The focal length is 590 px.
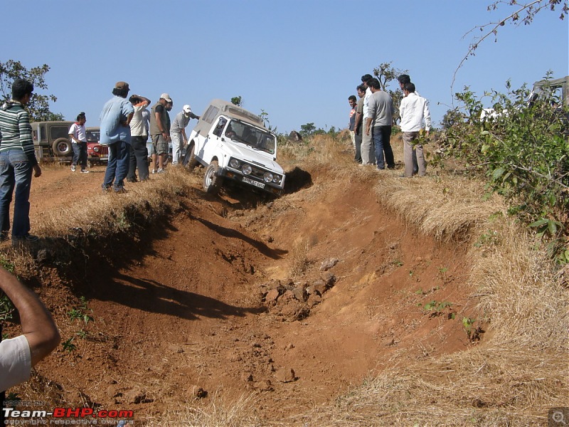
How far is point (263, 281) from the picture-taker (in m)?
9.11

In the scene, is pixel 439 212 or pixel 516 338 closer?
pixel 516 338

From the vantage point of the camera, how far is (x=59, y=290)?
6086 millimetres

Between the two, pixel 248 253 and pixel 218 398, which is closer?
pixel 218 398

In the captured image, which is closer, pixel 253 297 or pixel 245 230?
pixel 253 297

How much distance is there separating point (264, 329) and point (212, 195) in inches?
230

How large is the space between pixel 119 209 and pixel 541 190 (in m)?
5.43

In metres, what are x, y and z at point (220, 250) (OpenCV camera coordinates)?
(-1.05, 0.60, 9.55)

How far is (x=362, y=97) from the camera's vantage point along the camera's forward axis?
480 inches

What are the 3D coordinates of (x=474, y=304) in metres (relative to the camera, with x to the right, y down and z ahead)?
(1.81, 0.87, 5.59)

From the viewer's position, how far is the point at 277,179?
42.7 ft

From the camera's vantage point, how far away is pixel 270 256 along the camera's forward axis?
33.9ft

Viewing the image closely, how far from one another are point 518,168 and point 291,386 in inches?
124

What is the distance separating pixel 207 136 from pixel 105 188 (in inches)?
197

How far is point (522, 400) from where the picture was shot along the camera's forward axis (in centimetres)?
401

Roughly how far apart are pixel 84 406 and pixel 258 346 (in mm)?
2351

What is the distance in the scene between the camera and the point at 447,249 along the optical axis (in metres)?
6.89

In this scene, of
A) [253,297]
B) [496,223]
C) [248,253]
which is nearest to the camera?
[496,223]

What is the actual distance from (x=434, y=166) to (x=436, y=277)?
276 cm

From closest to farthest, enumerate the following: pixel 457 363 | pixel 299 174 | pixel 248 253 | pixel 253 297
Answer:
1. pixel 457 363
2. pixel 253 297
3. pixel 248 253
4. pixel 299 174

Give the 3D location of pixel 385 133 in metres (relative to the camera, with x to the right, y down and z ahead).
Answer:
(1.87, -1.48, 10.89)

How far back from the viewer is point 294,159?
16.1 m

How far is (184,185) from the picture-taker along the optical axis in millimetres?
11820
